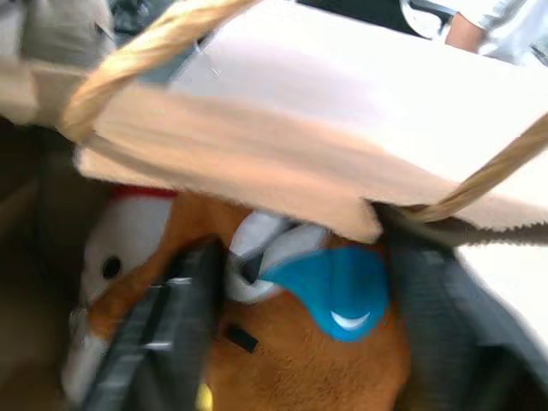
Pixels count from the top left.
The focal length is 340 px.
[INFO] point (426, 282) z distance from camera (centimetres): 6.9
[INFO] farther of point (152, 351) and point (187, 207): point (187, 207)
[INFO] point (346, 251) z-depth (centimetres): 8.6
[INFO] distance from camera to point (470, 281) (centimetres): 6.6
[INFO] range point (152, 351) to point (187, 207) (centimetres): 4.7
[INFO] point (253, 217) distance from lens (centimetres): 9.3
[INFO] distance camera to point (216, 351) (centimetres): 9.2
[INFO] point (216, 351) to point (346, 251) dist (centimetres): 4.5
